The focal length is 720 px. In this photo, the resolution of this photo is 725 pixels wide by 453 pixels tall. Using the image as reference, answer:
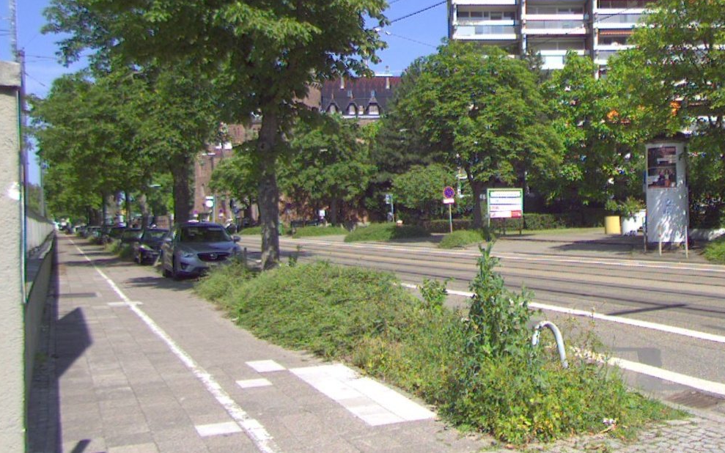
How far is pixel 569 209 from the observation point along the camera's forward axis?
49.0m

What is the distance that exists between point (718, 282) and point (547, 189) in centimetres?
3610

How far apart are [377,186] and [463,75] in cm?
2569

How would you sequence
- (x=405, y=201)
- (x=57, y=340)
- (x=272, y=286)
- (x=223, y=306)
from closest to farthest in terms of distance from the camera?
(x=57, y=340) → (x=272, y=286) → (x=223, y=306) → (x=405, y=201)

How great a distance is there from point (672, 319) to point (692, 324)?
478 millimetres

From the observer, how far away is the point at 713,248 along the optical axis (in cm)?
2059

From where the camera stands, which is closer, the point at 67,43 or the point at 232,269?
the point at 232,269

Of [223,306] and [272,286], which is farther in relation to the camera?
[223,306]

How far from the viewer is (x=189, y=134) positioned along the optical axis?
75.3ft

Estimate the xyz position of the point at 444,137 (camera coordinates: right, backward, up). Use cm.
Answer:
(490, -4251, 508)

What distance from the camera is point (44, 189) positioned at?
82.4 m

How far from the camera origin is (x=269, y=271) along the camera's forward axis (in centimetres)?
1197

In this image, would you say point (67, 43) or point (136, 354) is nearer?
point (136, 354)

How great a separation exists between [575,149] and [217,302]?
158ft

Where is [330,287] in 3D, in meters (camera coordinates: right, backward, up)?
(-0.40, -9.98, -0.80)

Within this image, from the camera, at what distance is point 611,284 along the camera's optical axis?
44.8 ft

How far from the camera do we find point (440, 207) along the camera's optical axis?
57888 millimetres

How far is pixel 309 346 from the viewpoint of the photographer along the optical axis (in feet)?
28.0

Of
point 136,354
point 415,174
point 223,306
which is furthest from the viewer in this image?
point 415,174

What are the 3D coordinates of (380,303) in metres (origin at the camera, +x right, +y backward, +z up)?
(0.22, -8.41, -0.86)

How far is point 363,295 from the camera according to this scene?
383 inches

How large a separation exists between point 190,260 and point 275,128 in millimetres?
6740

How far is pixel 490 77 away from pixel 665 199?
1474 centimetres
